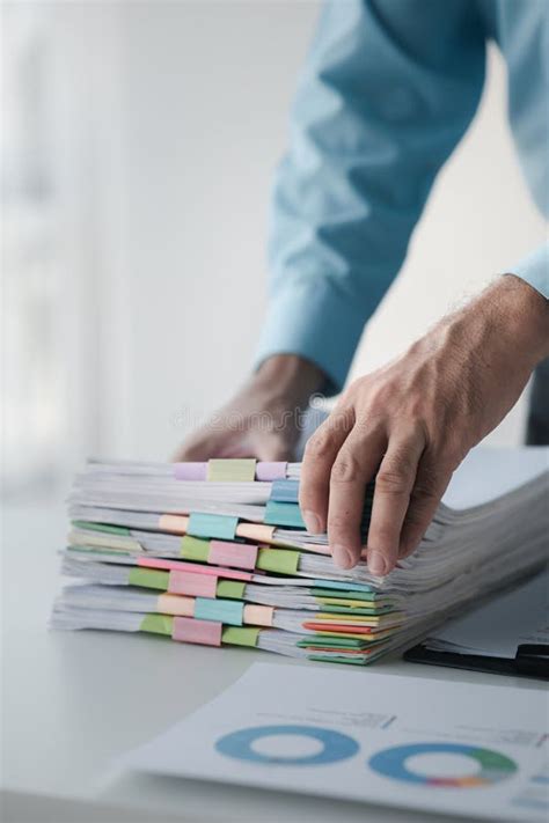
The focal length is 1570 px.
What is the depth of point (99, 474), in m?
1.290
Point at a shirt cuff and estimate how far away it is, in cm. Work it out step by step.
Position in the image: (314, 328)
Endpoints: (269, 305), (356, 348)
Size in the image = √((356 - 269)² + (348 - 305)²) = 97 px
Actual size ≈ 10.5 cm
Distance = focal length × actual size / size in the image = 1570 × 10.5 / 97 = 169.9 cm
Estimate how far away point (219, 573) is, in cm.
122.9
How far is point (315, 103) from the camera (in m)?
1.834
